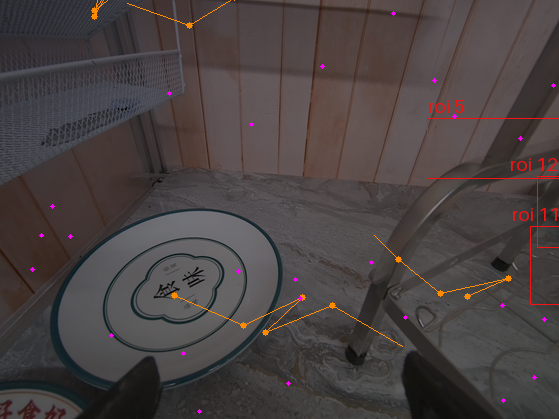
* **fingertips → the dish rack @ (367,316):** 3.9 inches
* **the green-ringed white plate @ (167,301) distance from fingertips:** 7.0 inches
